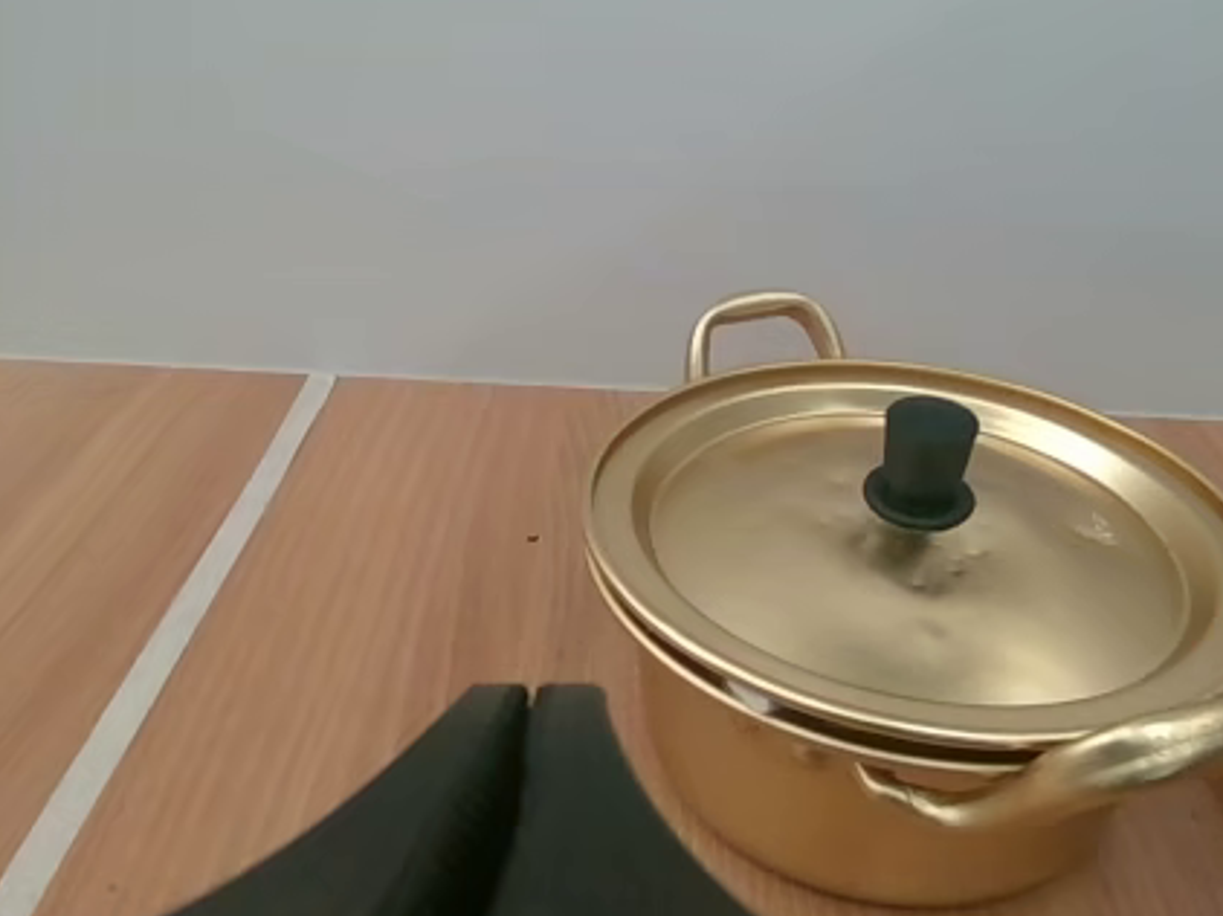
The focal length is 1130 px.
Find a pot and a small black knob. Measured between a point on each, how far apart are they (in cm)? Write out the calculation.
Pot: at (940, 627), depth ≈ 24.9 cm
Small black knob: at (925, 462), depth ≈ 27.2 cm
Difference in the image plane ≈ 3.6 cm
Depth difference = 27.2 − 24.9 = 2.3 cm
Total distance = √(difference in the image plane² + depth difference²) = √(3.6² + 2.3²) = 4.3 cm
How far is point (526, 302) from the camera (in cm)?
48.1
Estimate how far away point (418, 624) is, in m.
0.36
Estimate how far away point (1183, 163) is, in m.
0.44
